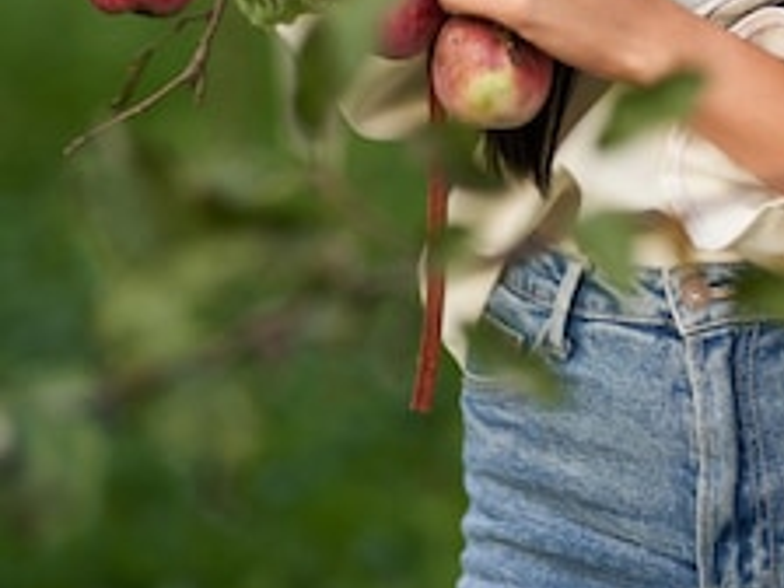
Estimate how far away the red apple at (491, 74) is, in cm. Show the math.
Edges: (430, 74), (552, 74)
Actual size ≈ 6.6 cm
Size in pixels = 552 - 430 = 122 px
Focal length ≈ 6220 px
Distance = focal length * actual size / size in pixels = 6220 * 6.6 / 122 = 336.5 cm
